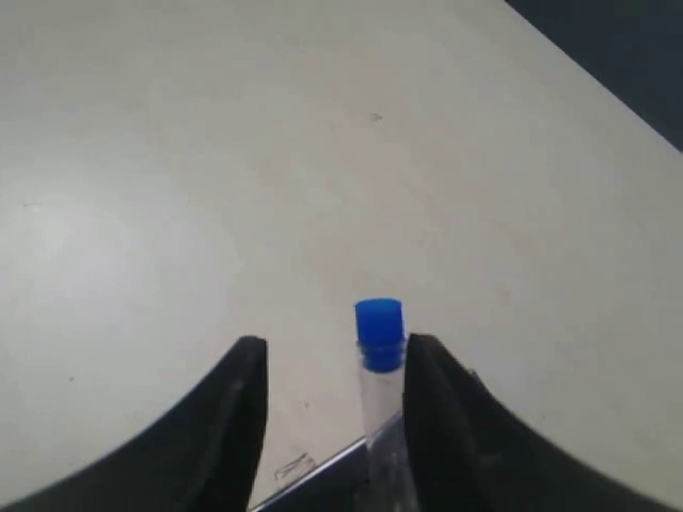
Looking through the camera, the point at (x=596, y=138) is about 37.2 centimeters away.
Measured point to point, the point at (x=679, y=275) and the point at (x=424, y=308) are 16.0 centimeters apart.
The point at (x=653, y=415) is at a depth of 25.8 centimeters.
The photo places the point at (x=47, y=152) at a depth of 29.3 centimeters.
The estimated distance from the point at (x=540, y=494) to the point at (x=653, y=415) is 24.0 centimeters.
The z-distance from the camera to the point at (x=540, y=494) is 6.3 centimeters.
